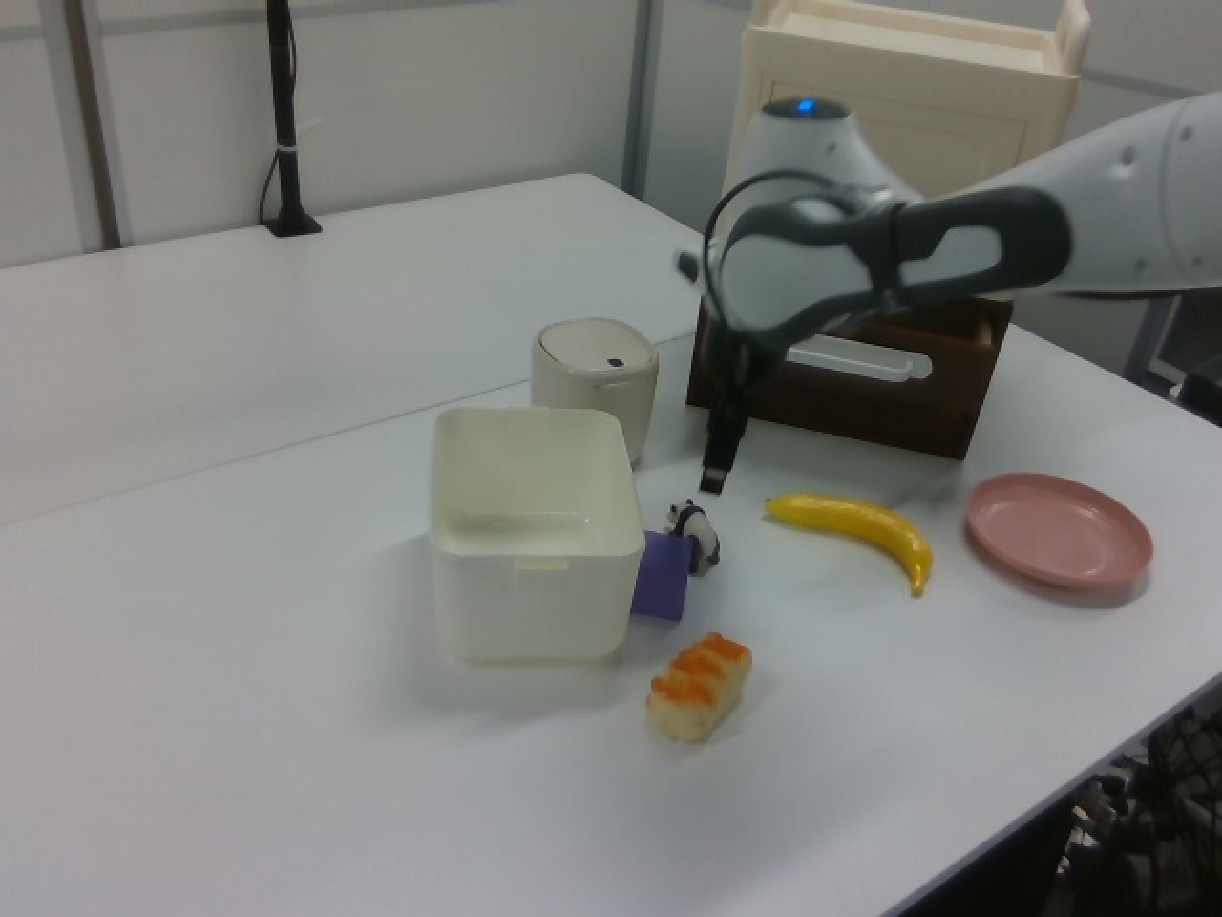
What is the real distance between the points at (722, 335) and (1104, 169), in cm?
37.3
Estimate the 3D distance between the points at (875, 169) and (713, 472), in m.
0.306
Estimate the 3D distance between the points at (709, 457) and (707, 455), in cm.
0.2
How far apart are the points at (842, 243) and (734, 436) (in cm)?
26.5
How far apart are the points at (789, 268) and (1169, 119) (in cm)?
24.4
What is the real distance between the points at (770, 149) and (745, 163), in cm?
2.7
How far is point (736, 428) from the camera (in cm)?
99.3
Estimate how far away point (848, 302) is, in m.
0.778
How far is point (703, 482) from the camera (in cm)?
105.7
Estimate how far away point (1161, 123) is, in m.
0.663
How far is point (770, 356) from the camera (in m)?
0.990
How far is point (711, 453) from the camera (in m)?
1.008
